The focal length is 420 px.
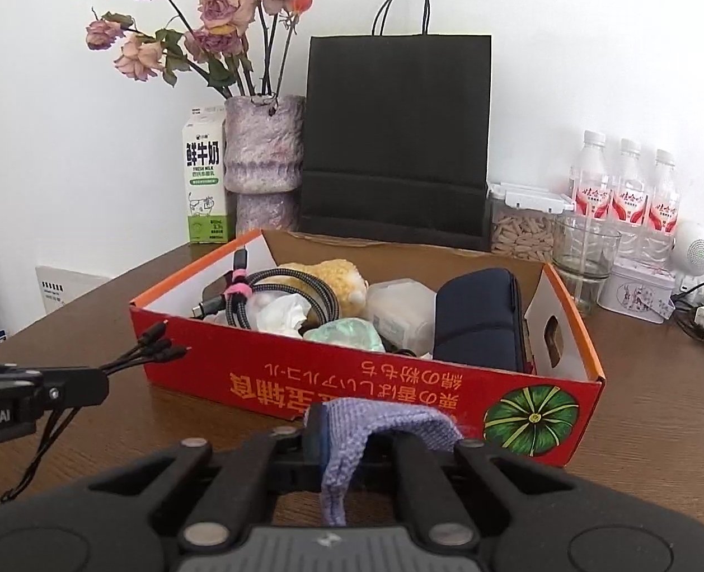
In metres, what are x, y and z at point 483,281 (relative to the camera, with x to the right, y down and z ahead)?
(0.103, -0.005, 0.315)

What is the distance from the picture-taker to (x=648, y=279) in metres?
0.436

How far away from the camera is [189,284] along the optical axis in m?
0.343

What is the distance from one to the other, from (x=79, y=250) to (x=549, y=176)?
1088 millimetres

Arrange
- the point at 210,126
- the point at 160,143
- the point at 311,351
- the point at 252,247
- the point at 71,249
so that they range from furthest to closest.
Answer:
the point at 71,249 → the point at 160,143 → the point at 210,126 → the point at 252,247 → the point at 311,351

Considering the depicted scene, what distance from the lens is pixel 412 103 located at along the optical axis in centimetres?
49.4

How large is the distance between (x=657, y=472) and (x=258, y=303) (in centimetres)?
33.7

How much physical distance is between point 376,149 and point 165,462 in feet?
1.671

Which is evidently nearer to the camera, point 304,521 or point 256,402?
point 304,521

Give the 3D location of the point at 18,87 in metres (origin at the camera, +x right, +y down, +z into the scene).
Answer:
(-0.967, -0.614, 0.826)

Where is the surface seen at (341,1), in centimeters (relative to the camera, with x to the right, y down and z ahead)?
(-1.0, -46.0, 55.9)

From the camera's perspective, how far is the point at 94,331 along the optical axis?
38.2 centimetres

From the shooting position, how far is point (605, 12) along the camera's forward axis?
0.439 m

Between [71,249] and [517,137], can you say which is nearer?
[517,137]

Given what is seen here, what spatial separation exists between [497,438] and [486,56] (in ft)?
1.404

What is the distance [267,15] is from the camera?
46.1 centimetres

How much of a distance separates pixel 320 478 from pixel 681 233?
0.647m

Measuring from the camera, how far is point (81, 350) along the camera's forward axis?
34.4 cm

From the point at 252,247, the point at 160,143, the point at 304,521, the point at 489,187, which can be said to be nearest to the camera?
the point at 304,521

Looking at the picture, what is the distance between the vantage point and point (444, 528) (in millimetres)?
56

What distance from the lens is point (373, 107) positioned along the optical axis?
0.514 meters

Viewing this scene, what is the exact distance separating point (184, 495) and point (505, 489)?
0.060 meters

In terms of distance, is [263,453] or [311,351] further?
[311,351]
